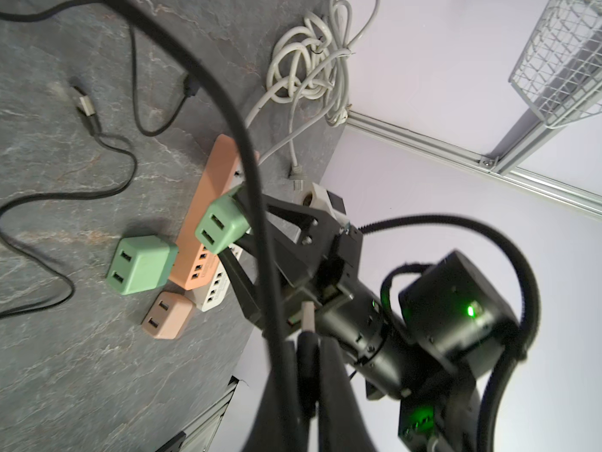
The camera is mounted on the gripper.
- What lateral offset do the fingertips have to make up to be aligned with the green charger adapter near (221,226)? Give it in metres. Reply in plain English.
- The left-right offset of the green charger adapter near (221,226) with respect to the end effector is 0.054 m left.
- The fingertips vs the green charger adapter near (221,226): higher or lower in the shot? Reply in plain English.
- The fingertips are lower in the shot.
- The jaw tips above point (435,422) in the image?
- Yes.
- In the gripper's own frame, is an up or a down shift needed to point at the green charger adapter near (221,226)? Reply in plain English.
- To aim directly at the green charger adapter near (221,226), the end effector must shift, in its own frame, down.
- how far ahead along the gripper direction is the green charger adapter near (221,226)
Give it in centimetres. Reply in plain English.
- The remaining forward travel before the fingers are even with the green charger adapter near (221,226) is 10.8 cm.
